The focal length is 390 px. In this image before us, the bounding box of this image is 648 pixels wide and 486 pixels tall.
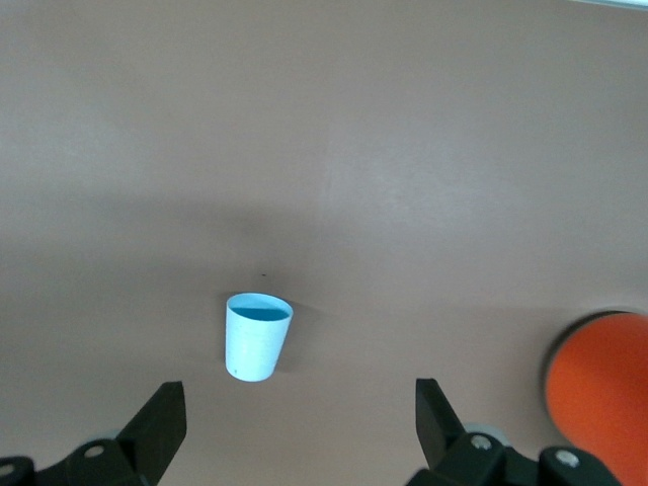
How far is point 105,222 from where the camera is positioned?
1.558 ft

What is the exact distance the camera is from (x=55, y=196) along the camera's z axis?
0.472 metres

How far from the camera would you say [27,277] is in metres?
0.485

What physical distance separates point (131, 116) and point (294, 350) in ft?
1.126

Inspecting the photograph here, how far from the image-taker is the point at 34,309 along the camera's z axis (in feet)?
1.606

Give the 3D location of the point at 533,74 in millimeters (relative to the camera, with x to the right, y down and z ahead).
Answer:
(237, -196, 446)

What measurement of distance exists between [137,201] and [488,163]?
422mm

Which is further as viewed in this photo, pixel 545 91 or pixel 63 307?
pixel 63 307

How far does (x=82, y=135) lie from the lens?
18.21 inches

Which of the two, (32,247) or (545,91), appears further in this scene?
(32,247)

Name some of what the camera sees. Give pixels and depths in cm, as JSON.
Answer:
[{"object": "cup", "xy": [255, 337], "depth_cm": 42.1}, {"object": "canister", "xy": [604, 384], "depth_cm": 39.3}]

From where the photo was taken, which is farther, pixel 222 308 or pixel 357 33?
pixel 222 308

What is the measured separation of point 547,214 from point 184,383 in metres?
0.495

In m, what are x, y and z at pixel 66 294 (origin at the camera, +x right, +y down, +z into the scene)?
(-0.326, 0.062, 0.487)

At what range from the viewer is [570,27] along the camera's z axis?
43.9 cm

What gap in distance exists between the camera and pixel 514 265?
0.474m

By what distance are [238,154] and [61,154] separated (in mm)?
214

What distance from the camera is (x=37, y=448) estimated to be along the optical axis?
51.2cm
